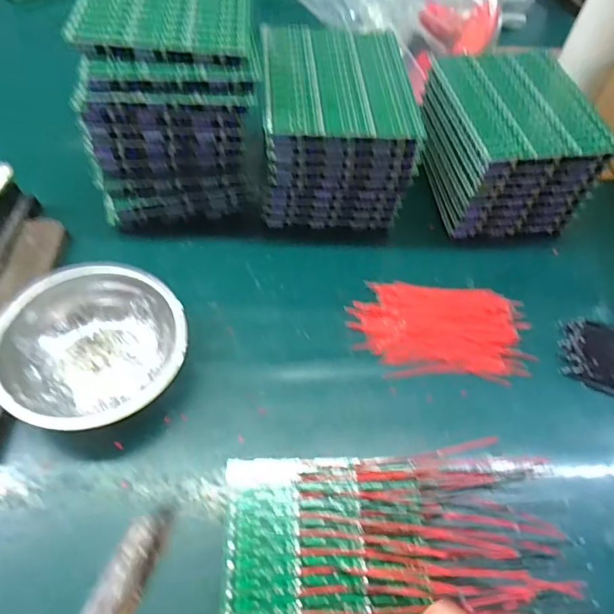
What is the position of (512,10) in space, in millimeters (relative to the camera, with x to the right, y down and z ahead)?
(292, -423, 694)

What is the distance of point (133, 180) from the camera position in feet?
1.352

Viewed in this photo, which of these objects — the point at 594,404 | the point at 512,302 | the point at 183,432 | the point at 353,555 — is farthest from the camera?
the point at 512,302

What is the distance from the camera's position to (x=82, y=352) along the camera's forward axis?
1.225 ft

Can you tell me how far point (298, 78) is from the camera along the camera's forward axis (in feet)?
1.322

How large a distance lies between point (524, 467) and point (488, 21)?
1.684 feet

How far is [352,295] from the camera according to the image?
1.396 ft

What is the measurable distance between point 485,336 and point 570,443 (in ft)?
0.332

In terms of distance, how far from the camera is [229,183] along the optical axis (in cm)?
43.6

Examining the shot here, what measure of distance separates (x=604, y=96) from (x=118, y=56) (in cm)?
49.2

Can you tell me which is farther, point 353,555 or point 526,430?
point 526,430

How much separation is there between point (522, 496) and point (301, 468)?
0.156m

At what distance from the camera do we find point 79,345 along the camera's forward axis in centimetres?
37.6

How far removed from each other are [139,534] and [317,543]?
13.0 cm

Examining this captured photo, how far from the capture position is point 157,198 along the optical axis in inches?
16.61

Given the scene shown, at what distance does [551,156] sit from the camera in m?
0.397

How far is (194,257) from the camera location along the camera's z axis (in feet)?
1.436

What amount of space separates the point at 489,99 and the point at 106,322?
379 mm

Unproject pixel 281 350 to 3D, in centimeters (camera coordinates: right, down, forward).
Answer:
(-2.0, 3.5, 38.9)

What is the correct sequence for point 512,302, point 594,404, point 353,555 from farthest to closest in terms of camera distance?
point 512,302 > point 594,404 > point 353,555

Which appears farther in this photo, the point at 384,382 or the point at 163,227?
the point at 163,227

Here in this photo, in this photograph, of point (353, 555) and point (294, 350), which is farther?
point (294, 350)

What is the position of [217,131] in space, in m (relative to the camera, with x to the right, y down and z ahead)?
(-0.070, -0.138, 0.381)
